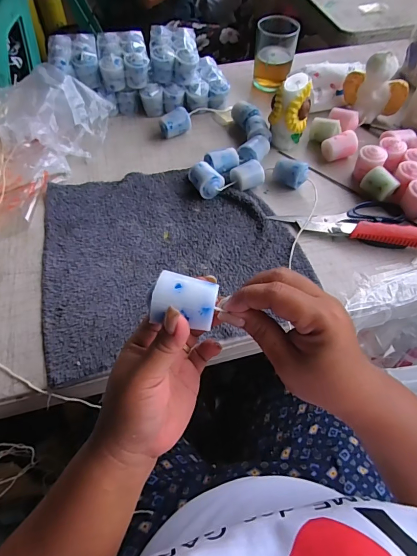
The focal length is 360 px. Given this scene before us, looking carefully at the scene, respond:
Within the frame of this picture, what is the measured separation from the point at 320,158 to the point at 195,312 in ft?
1.457

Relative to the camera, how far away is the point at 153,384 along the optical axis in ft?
0.783

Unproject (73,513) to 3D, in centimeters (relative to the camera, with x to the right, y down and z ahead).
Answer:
(-9.2, 16.0, 24.3)

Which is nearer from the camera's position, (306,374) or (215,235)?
(306,374)

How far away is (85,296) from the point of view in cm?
41.8

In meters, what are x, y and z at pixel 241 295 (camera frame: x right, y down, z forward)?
(0.022, 0.012, 0.245)

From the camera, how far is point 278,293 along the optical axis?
0.234 m

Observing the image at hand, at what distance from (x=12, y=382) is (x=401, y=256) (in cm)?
47.9

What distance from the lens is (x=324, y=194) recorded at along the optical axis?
0.516m

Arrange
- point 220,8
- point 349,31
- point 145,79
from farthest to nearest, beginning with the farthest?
point 220,8 > point 349,31 > point 145,79

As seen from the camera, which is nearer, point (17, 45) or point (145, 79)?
point (145, 79)

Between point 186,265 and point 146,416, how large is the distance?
0.235 meters

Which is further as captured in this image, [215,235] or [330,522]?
[215,235]

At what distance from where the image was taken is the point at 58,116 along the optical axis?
52.7 centimetres

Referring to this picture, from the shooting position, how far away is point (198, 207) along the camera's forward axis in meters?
0.502

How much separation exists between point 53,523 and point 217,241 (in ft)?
1.090

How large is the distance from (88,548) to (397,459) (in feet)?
0.741

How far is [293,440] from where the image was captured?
0.463 metres

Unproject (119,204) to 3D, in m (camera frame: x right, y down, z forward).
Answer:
(-0.125, -0.103, 0.503)

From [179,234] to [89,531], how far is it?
327mm

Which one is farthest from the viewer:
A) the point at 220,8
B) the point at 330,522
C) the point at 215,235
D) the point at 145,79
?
the point at 220,8

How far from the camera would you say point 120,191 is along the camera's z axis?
516 mm

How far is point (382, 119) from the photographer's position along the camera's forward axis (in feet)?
2.079
